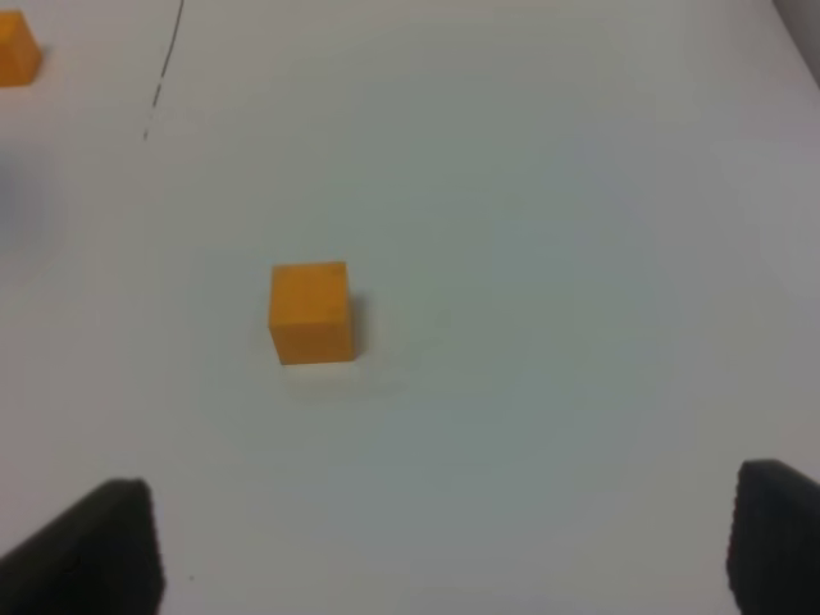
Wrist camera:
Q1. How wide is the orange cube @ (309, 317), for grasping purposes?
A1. About 0.039 m across.

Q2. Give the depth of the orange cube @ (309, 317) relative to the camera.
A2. 0.376 m from the camera.

